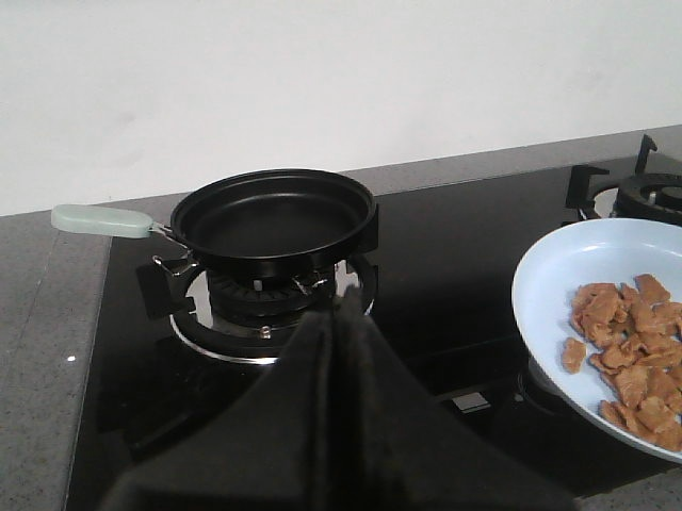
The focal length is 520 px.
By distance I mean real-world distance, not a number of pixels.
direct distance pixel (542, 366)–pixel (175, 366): 25.8 cm.
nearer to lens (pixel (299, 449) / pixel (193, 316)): Pixel (299, 449).
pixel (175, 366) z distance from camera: 39.3 cm.
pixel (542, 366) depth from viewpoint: 30.4 cm.
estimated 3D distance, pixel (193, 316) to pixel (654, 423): 32.2 cm.
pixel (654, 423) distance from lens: 28.3 cm.
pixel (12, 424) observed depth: 35.3 cm.
